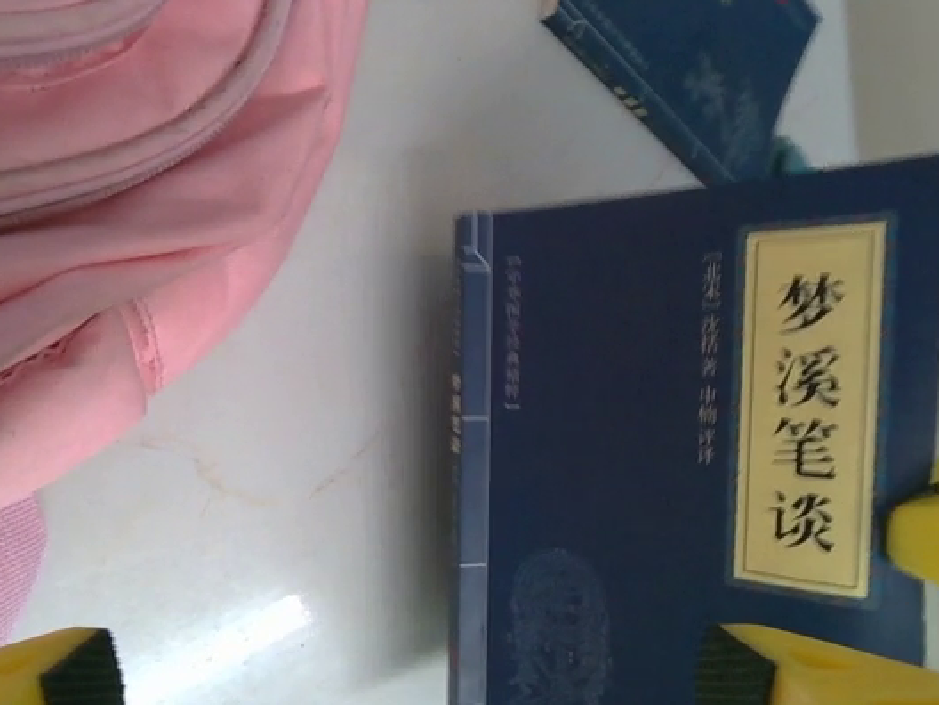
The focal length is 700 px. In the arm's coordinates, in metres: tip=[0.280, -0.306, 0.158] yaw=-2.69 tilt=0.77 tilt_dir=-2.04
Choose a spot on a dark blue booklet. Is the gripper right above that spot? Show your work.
Dark blue booklet: pixel (694, 380)
Where the gripper would land: (117, 519)
Gap right in the picture ≈ 0.122 m
Gap up in the picture ≈ 0.039 m
Picture right, in the arm's axes = (cos(yaw), sin(yaw)) = (cos(-2.69), sin(-2.69)) = (-0.900, -0.436)
Picture up, in the arm's axes = (-sin(yaw), cos(yaw)) = (0.436, -0.900)
Move = gap right × picture right + gap up × picture up = 0.122 × (-0.900, -0.436) + 0.039 × (0.436, -0.900) = (-0.093, -0.088) m
Goal = tip + move = (0.280, -0.306) + (-0.093, -0.088) = (0.187, -0.394) m
Distance to move = √((-0.093)² + (-0.088)²) = 0.128 m
Lined up (within 0.02 m)? 0.128 ≥ 0.02, so no
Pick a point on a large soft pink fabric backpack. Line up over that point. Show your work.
Large soft pink fabric backpack: pixel (79, 161)
Where the gripper would land: (117, 519)
Gap right in the picture ≈ -0.023 m
Gap up in the picture ≈ 0.082 m
Picture right, in the arm's axes = (cos(yaw), sin(yaw)) = (cos(-2.69), sin(-2.69)) = (-0.900, -0.436)
Picture up, in the arm's axes = (-sin(yaw), cos(yaw)) = (0.436, -0.900)
Move = gap right × picture right + gap up × picture up = -0.023 × (-0.900, -0.436) + 0.082 × (0.436, -0.900) = (0.056, -0.064) m
Goal = tip + move = (0.280, -0.306) + (0.056, -0.064) = (0.336, -0.370) m
Distance to move = √(0.056² + (-0.064)²) = 0.085 m
Lined up already (within 0.02 m)? 0.085 ≥ 0.02, so no
